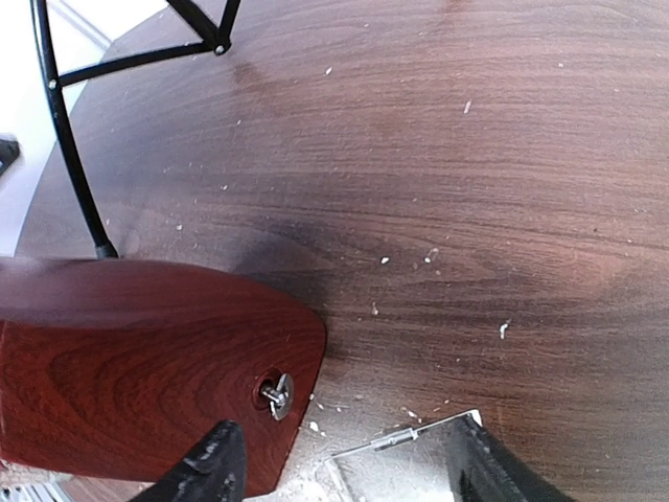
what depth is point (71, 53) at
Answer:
20.6 inches
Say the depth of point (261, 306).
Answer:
5.6 inches
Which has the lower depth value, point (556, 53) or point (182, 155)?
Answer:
point (556, 53)
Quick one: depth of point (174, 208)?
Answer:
10.1 inches
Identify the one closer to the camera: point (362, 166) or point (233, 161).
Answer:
point (362, 166)
